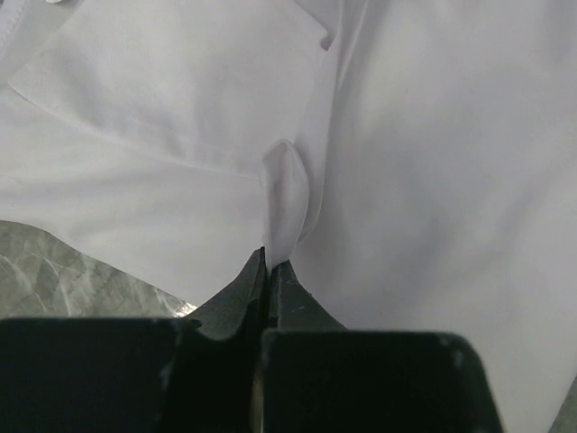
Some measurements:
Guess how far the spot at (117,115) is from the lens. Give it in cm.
19.9 centimeters
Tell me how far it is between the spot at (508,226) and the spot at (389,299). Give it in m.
0.073 meters
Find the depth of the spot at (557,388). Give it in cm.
18.1 centimeters
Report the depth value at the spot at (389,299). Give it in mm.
187 millimeters
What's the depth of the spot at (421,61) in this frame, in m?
0.180 meters
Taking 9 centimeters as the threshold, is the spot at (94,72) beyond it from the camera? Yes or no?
yes
